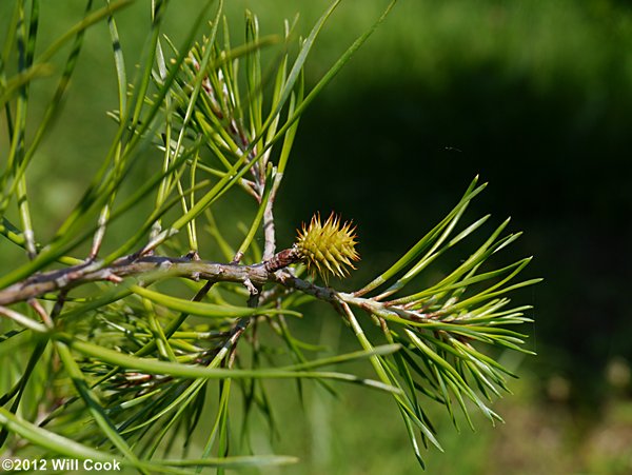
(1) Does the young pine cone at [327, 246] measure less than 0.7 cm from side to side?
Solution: No.
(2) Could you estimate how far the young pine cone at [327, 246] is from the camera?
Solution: 32.8 cm.
